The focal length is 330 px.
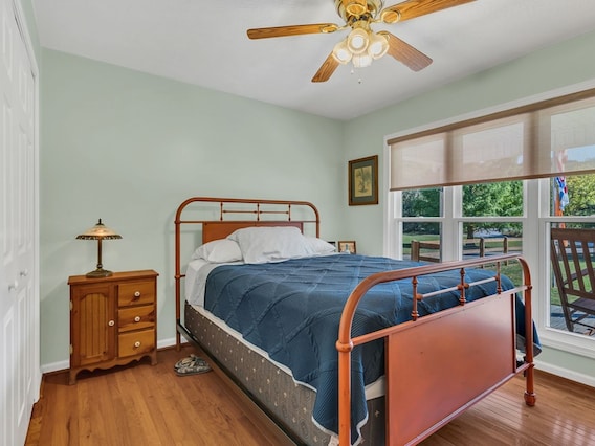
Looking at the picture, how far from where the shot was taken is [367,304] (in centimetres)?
141

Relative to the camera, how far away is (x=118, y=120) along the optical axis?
286cm

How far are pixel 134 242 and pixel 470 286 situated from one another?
2618 millimetres

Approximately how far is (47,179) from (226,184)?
1.48m

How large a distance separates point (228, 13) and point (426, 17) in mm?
1286

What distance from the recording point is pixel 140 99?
2.96 m

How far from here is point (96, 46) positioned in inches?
101

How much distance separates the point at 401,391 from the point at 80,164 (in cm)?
281

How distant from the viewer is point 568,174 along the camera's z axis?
2451 millimetres

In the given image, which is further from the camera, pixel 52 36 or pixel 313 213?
pixel 313 213

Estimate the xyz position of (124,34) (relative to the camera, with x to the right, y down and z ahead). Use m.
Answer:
(-1.25, -1.36, 2.39)

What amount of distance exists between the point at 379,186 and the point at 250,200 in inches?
59.9

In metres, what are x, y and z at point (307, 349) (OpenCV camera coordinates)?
(0.04, 0.54, 1.41)

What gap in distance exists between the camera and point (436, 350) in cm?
150

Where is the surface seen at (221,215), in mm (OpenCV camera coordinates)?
(-773, -79, 3368)

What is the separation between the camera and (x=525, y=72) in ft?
8.69

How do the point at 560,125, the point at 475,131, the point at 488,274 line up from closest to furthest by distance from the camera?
the point at 488,274 → the point at 560,125 → the point at 475,131

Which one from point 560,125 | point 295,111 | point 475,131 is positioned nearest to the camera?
point 560,125

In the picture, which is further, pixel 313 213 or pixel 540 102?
pixel 313 213

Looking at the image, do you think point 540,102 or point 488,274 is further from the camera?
point 540,102

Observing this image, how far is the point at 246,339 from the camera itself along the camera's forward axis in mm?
1930

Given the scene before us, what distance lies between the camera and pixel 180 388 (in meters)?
2.32

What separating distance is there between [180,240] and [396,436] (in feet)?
8.02
